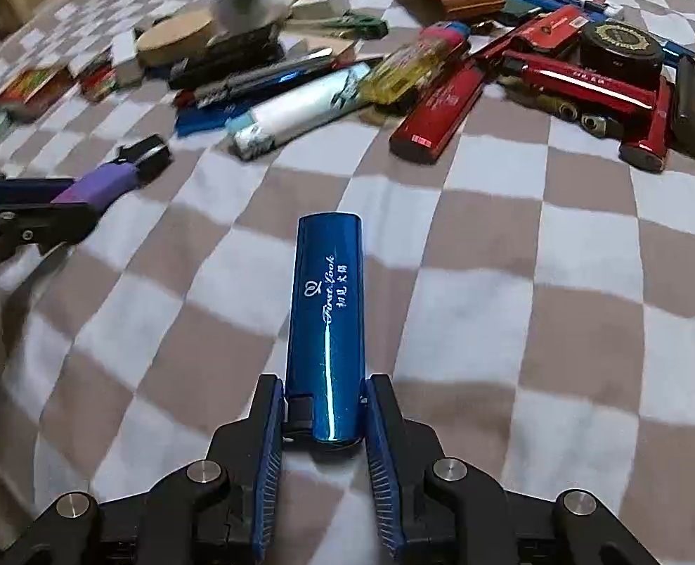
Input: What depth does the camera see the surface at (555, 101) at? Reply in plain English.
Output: Approximately 18.1cm.
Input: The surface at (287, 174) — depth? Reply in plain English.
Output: Its depth is about 18.5cm.
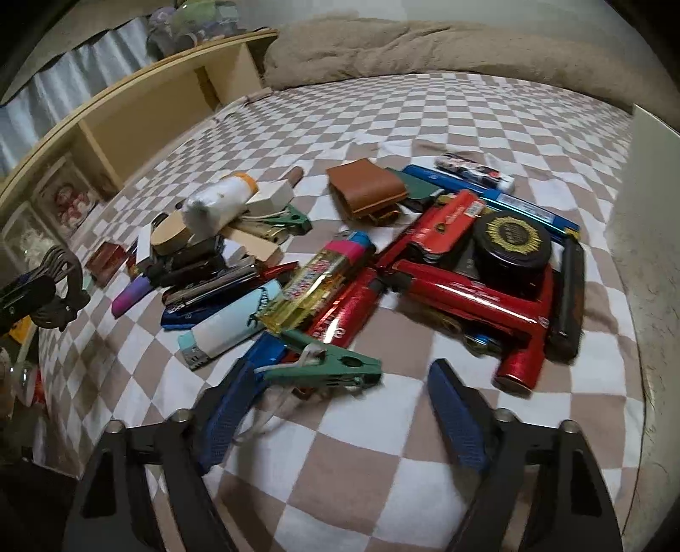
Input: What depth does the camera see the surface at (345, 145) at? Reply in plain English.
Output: Approximately 29.4cm.
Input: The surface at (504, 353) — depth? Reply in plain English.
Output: Its depth is about 10.8cm.
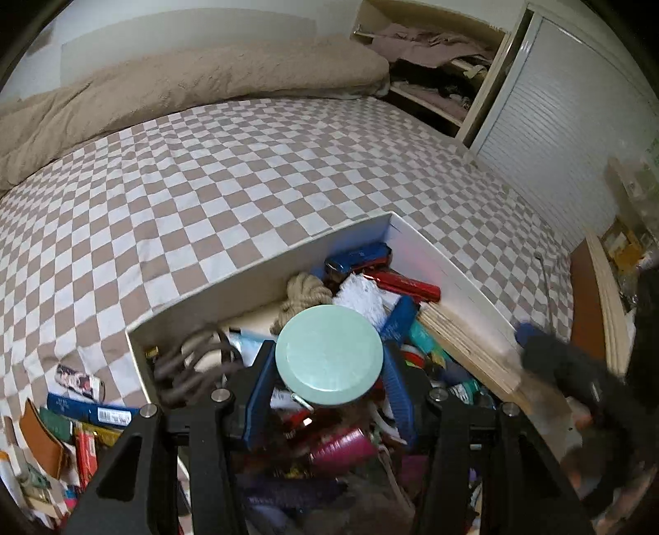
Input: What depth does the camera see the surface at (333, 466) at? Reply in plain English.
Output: Approximately 12.7cm.
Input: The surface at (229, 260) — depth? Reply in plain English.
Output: Its depth is about 30.4cm.
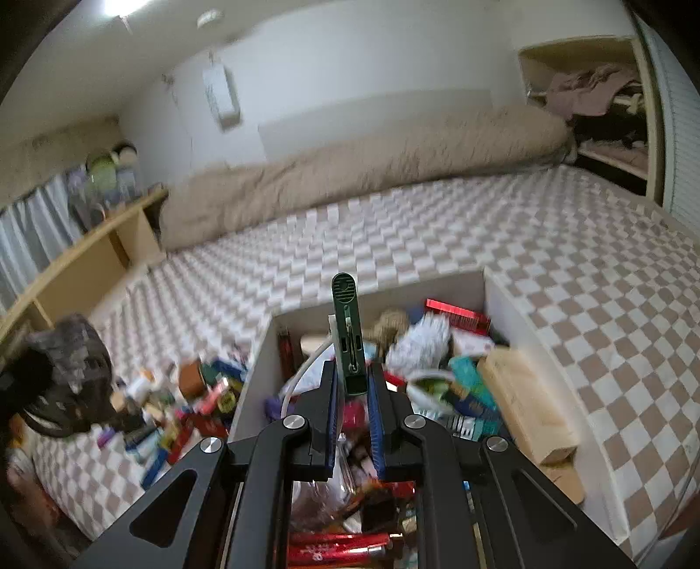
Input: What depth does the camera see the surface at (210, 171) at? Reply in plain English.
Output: Approximately 103.4cm.
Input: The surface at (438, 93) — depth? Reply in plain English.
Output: Its depth is about 94.4cm.
